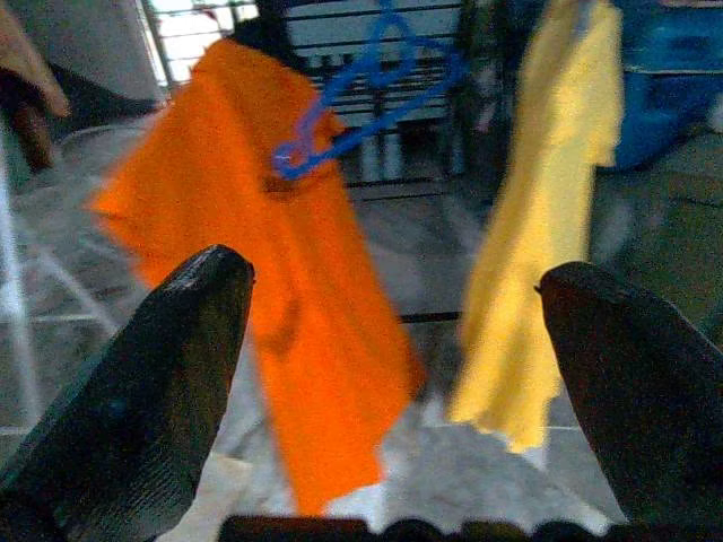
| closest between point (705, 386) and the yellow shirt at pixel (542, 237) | point (705, 386) |
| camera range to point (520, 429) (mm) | 571 |
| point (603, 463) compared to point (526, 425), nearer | point (603, 463) |
